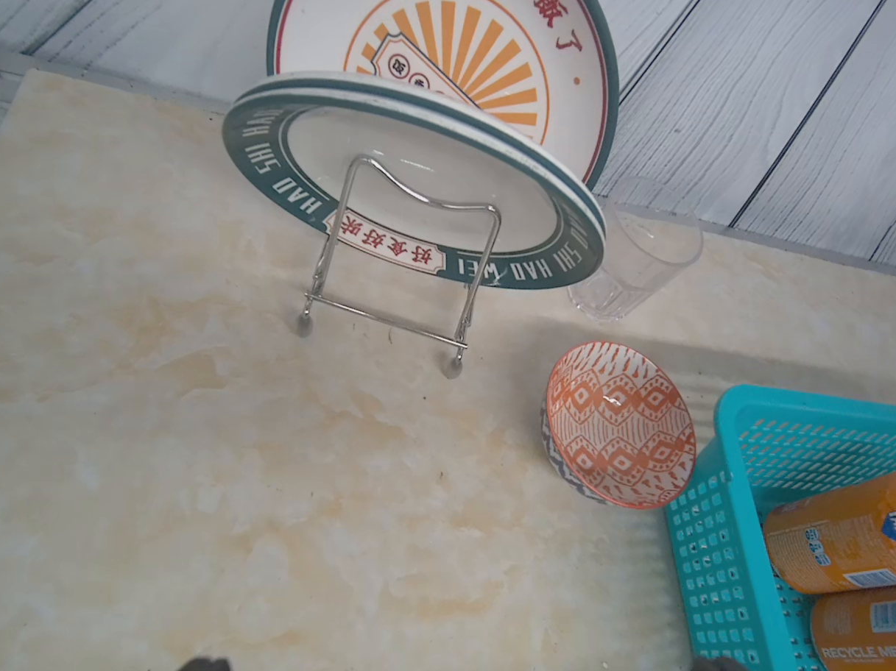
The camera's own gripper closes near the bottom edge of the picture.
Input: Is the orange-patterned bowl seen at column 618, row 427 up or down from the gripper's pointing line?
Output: down
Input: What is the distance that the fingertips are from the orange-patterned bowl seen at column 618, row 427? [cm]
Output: ~31.7 cm
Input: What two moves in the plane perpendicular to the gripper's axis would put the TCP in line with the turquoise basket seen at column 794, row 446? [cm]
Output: right 25.2 cm, down 10.8 cm
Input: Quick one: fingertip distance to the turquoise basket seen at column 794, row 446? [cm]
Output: ~36.2 cm
